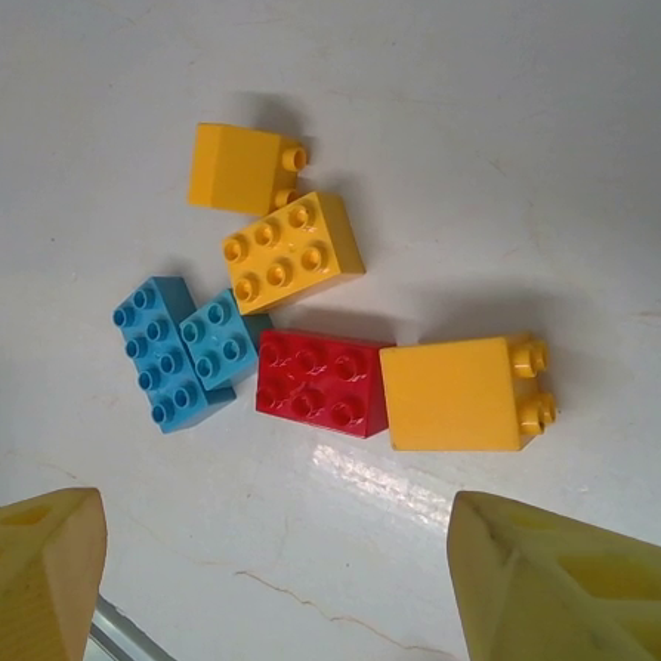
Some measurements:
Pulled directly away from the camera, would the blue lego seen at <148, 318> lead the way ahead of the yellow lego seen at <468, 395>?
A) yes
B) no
A)
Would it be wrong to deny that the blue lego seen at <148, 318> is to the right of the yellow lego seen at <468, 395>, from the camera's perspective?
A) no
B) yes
A)
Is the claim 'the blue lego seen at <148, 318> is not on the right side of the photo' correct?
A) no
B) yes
B)
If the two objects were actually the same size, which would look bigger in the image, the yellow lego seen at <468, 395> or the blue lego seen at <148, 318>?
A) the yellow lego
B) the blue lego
A)
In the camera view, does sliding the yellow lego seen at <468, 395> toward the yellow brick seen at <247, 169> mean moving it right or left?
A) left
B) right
A)
